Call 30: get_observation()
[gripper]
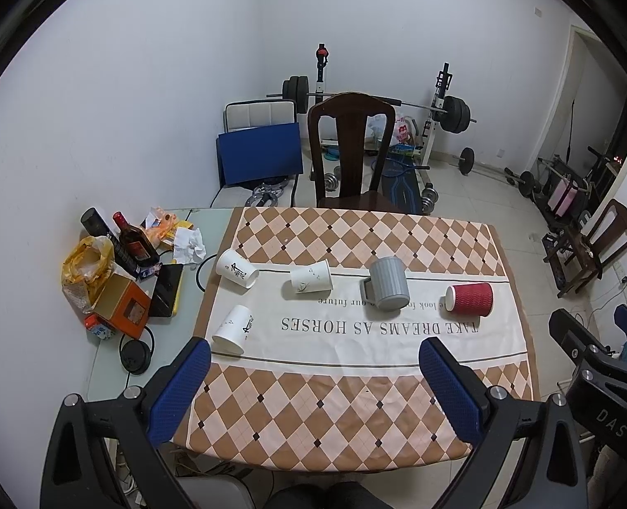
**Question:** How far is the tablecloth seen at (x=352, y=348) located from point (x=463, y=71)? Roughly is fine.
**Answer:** 2485 mm

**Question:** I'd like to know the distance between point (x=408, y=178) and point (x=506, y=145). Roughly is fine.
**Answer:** 1560 mm

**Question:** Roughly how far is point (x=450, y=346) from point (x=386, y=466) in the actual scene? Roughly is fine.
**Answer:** 307 mm

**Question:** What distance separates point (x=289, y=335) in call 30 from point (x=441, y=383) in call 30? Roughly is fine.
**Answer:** 471 mm

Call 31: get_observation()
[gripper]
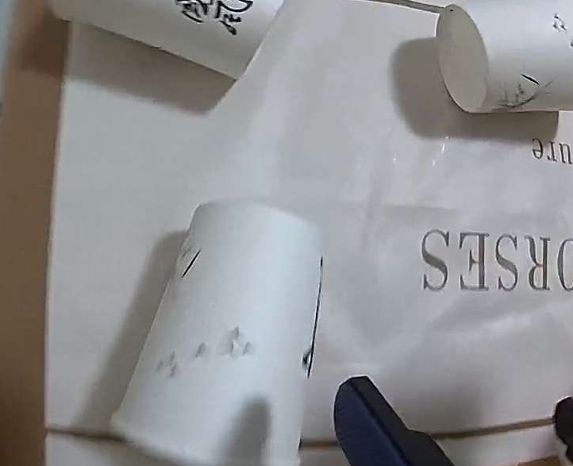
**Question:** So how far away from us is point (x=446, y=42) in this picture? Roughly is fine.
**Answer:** 230 mm

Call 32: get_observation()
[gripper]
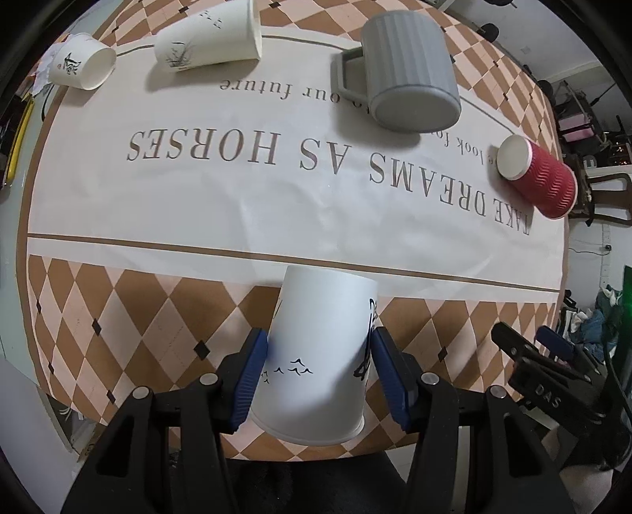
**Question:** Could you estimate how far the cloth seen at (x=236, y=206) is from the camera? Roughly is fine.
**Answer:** 177 mm

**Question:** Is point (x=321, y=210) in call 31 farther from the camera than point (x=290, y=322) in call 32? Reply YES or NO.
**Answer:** YES

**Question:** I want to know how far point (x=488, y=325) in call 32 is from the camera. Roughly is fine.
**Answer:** 242 mm

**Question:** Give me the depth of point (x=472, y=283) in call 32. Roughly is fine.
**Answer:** 228 mm

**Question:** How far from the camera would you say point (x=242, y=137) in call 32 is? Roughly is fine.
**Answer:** 171 mm

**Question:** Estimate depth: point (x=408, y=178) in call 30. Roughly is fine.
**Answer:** 1811 mm

